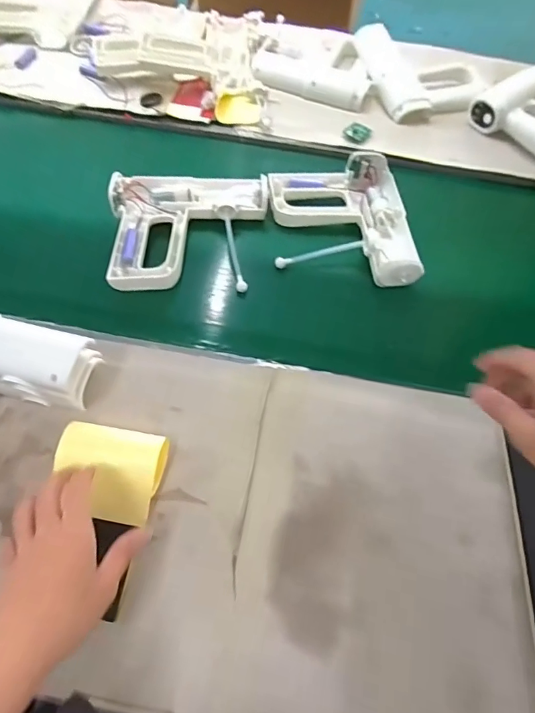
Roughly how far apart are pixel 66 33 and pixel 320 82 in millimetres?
472

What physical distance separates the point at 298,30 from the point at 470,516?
90.1cm

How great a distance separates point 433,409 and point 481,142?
0.509 metres

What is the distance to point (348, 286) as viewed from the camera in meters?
0.699

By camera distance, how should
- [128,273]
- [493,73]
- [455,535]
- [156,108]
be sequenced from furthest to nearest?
[493,73] > [156,108] > [128,273] > [455,535]

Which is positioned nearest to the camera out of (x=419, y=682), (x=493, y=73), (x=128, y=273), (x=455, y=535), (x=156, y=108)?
(x=419, y=682)

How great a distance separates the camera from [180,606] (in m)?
0.417

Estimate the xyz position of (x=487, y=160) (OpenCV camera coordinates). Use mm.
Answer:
(352, -315, 734)

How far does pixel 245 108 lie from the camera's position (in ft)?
2.471

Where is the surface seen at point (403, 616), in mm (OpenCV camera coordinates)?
(126, 240, 422)

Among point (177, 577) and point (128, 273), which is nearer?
point (177, 577)

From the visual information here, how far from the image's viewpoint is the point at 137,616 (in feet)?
1.343

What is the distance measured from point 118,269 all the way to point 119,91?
0.398 meters

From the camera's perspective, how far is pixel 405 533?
456mm

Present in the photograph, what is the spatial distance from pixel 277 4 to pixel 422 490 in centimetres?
151.4

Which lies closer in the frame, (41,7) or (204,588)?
(204,588)

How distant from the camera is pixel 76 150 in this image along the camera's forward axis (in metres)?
0.832

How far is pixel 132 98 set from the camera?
76.2cm

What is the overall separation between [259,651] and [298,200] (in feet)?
1.822

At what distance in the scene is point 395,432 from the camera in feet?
1.623

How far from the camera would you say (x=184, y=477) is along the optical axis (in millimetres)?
472

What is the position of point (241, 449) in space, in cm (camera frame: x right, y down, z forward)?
(-2.8, 9.9, 48.8)
